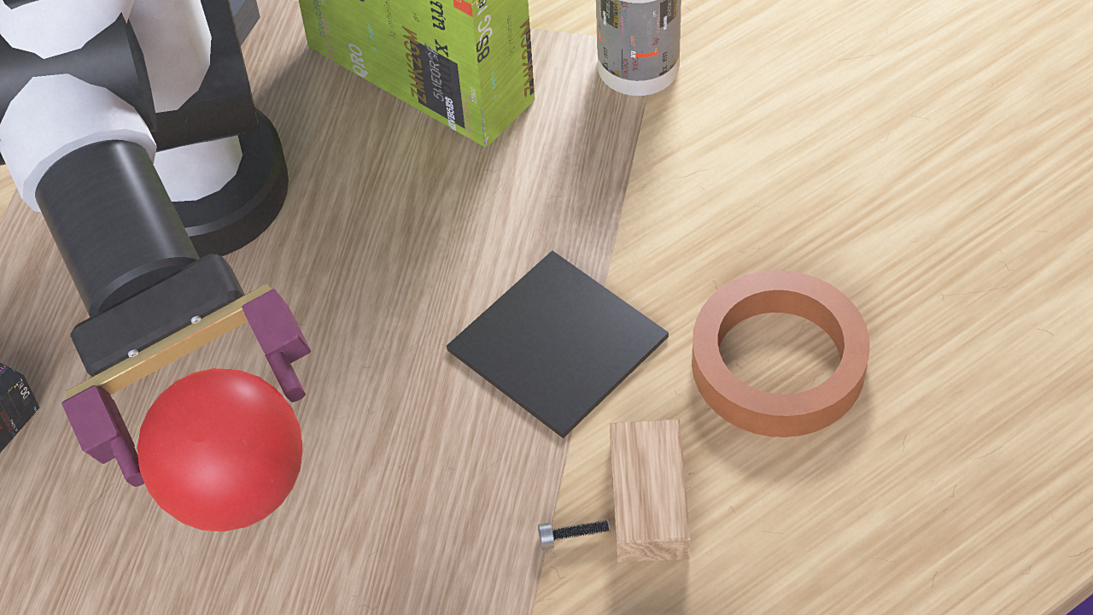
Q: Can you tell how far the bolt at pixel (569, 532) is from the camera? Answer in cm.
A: ~107.1 centimeters
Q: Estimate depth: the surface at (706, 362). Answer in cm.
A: ~111.9 centimeters
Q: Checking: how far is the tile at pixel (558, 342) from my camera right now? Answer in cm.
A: ~115.4 centimeters
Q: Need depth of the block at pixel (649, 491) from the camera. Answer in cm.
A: ~106.8 centimeters
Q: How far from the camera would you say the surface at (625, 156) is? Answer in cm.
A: ~124.5 centimeters
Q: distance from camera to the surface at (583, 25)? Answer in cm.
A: ~131.7 centimeters
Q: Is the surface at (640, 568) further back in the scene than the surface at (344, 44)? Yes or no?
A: No
